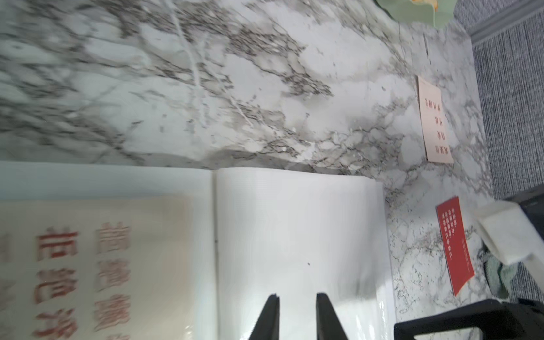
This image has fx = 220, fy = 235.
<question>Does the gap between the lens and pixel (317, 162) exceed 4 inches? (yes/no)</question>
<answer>Yes.</answer>
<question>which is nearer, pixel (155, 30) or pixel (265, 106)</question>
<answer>pixel (155, 30)</answer>
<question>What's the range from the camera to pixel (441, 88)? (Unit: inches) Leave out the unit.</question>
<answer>16.0</answer>
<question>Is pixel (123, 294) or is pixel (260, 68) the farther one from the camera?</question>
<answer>pixel (260, 68)</answer>
